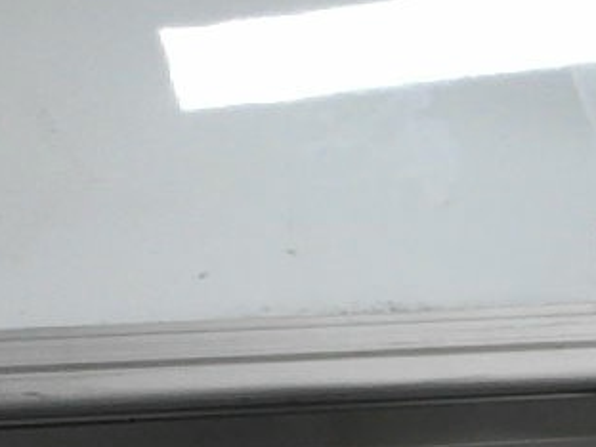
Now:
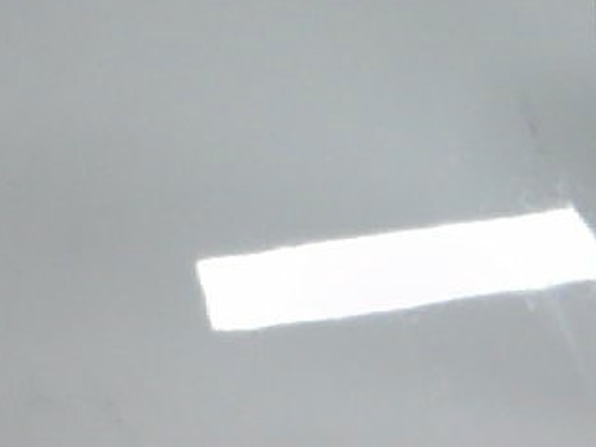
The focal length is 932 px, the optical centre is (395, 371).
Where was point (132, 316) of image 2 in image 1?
[62, 13]
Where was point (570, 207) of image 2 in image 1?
out of view
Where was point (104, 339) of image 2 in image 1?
[30, 40]
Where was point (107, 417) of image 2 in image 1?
[40, 130]
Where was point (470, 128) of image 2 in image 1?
out of view
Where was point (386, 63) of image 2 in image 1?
out of view
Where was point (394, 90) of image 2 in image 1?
out of view
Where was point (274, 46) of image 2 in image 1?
out of view
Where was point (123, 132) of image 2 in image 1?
out of view
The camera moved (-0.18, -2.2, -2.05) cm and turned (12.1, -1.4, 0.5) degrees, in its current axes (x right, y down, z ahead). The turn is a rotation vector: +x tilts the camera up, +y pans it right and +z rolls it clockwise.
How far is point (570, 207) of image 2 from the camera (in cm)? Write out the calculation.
Match in image 1: out of view, so can't triangulate
Depth by eye ≈ 28.8 cm
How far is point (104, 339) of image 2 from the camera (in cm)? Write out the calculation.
Match in image 1: (30, 40)
Lens distortion: small
Without the rotation = (30, 40) rotated by (-12.1, 1.4, -0.5) degrees = (71, 254)
Disparity in y = 254 - 339 = -85 px
Pixels from centre = 254 - 371 = -117 px
Depth = (focal length × move down - pixels from centre × move ahead) / disparity = (932 × (-2.2) - (-117) × (-2.05)) / (-85) = (-2050.4 - 239.85) / (-85) = -2290.25 / (-85) = 26.9 cm
